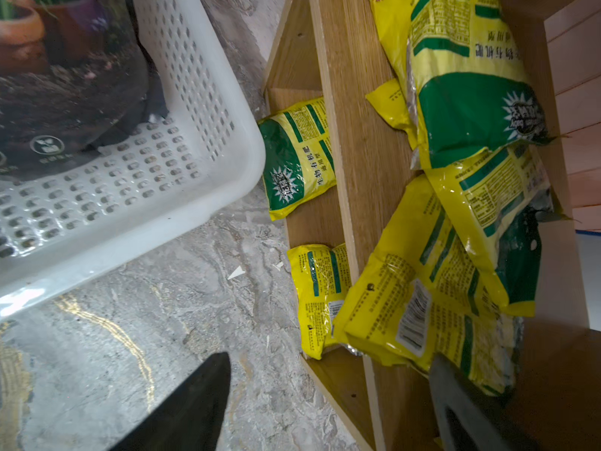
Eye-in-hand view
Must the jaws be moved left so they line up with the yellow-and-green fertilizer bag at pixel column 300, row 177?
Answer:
yes
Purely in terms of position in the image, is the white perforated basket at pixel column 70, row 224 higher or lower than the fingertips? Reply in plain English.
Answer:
In the image, the white perforated basket at pixel column 70, row 224 appears higher than the fingertips.
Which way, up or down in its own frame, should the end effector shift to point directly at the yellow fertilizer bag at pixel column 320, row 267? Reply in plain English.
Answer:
In the gripper's frame, the vertical direction toward the yellow fertilizer bag at pixel column 320, row 267 is down.
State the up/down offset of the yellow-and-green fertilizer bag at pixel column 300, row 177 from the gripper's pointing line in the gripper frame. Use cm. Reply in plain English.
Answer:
For the arm to point straight at the yellow-and-green fertilizer bag at pixel column 300, row 177, its up/down shift in the gripper's own frame is 0.6 cm up.
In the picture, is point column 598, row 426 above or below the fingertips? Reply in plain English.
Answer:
In the picture, point column 598, row 426 is below the fingertips.
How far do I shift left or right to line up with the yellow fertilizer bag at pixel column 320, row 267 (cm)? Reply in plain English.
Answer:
For the fingers to line up with the yellow fertilizer bag at pixel column 320, row 267, the hand should shift 1.5 cm left.
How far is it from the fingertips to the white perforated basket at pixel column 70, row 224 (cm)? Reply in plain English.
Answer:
Measured at the fingertips, my distance to the white perforated basket at pixel column 70, row 224 is 28.1 cm.
